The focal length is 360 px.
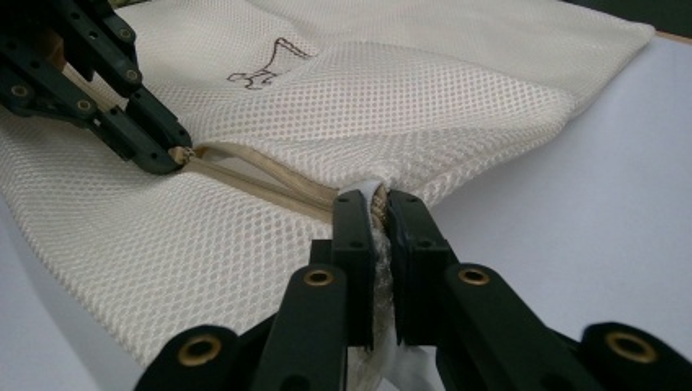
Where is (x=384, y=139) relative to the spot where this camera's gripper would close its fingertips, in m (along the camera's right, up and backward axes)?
(0.011, 0.035, -0.067)

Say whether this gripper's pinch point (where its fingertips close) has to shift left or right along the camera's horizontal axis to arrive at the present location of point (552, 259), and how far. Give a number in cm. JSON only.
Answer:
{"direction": "right", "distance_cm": 9.9}

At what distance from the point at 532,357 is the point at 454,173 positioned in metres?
0.111

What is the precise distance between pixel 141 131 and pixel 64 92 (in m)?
0.034

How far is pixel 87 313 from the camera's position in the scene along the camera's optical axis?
15.7 cm

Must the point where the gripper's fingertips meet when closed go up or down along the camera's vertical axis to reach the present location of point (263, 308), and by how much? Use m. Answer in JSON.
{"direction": "down", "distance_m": 0.029}

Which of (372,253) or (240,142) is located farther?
(240,142)

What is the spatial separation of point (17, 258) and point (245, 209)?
121 mm

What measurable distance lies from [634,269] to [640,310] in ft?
0.076

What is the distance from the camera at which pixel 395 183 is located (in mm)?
136

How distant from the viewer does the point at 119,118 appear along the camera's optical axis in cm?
17.5

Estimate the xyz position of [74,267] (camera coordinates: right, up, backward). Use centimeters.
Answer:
(-11.1, -3.0, -14.4)

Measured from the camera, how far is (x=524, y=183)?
0.219 meters

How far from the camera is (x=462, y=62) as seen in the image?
0.699 feet

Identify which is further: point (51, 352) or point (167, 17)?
point (167, 17)

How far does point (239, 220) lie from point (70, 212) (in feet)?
0.302

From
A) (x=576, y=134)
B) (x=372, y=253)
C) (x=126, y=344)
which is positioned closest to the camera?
(x=372, y=253)

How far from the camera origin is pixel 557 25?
1.093 feet

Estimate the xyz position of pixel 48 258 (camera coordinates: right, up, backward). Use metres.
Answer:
(-0.130, -0.028, -0.154)

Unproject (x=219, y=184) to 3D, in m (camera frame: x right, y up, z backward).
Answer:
(-0.062, 0.005, -0.174)

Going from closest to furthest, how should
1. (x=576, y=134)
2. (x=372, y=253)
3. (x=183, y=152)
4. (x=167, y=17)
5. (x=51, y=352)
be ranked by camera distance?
(x=372, y=253), (x=51, y=352), (x=183, y=152), (x=576, y=134), (x=167, y=17)

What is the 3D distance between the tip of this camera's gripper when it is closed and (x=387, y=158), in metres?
0.043

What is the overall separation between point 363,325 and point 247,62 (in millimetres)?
264

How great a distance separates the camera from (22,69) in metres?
0.155

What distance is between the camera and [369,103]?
0.204 meters

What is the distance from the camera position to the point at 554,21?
1.103ft

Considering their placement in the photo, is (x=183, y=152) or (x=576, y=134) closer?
(x=183, y=152)
